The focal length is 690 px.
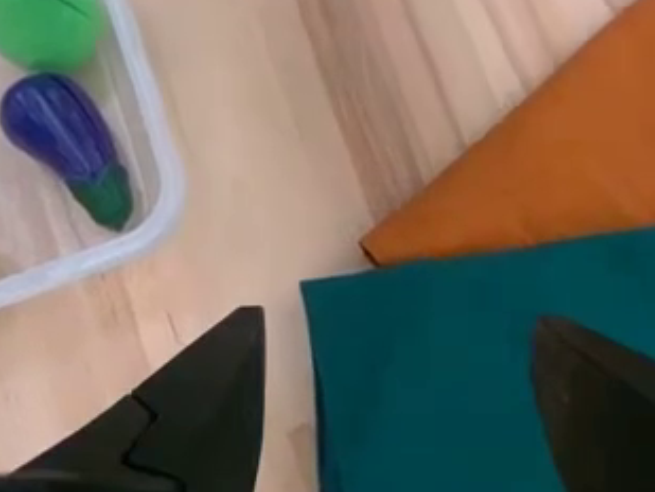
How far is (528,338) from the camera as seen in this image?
27.7 centimetres

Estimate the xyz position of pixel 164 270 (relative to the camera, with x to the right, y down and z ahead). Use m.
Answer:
(-0.071, 0.010, 0.301)

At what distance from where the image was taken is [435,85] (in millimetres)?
322

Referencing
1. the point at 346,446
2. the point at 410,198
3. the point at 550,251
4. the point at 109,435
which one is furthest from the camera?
the point at 410,198

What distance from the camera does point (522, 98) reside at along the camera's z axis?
0.321 metres

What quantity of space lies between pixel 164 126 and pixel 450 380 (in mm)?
145

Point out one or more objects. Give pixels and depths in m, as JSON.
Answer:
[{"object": "orange folded cloth", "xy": [651, 100], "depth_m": 0.310}]

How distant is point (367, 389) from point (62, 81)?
178 mm

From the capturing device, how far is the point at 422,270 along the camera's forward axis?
0.281m

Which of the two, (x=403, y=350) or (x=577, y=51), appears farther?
(x=577, y=51)

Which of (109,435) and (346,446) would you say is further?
(346,446)

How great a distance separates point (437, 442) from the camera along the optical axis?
265mm

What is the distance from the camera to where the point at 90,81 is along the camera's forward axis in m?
0.317

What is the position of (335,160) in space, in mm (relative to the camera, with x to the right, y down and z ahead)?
(4, -39, 313)

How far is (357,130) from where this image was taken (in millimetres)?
316

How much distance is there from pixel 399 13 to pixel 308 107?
6.6cm

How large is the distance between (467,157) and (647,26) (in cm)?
10.9

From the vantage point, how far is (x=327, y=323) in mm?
279
